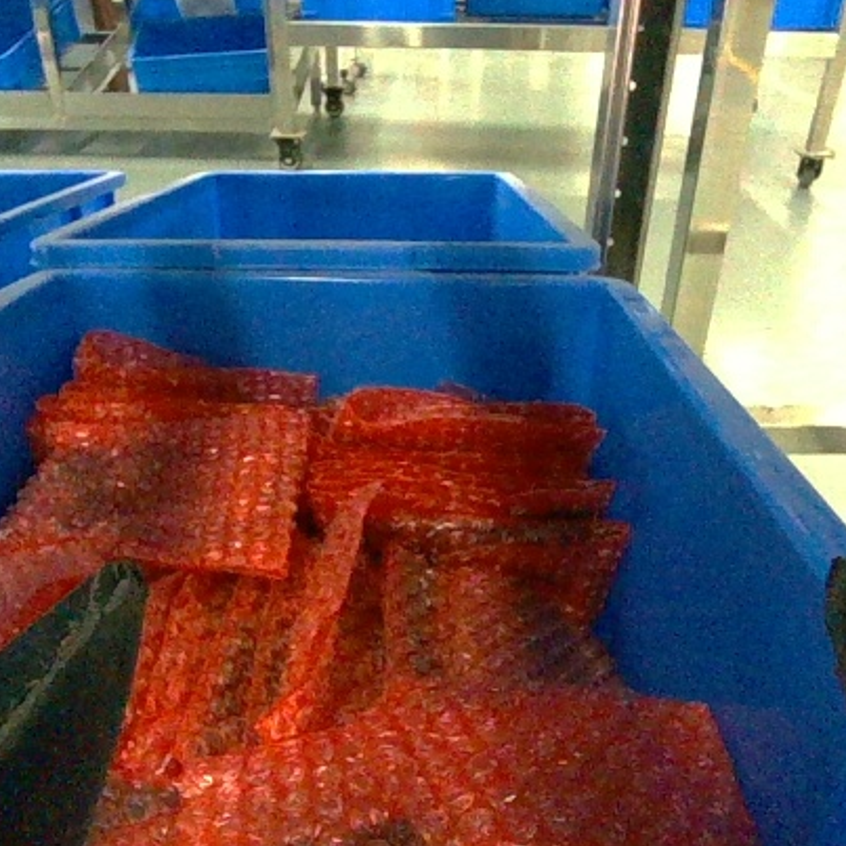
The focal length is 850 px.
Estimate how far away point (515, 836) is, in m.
0.212
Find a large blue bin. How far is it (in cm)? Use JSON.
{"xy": [446, 221], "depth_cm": 95.1}
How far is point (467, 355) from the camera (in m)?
0.512
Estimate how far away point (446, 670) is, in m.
0.321
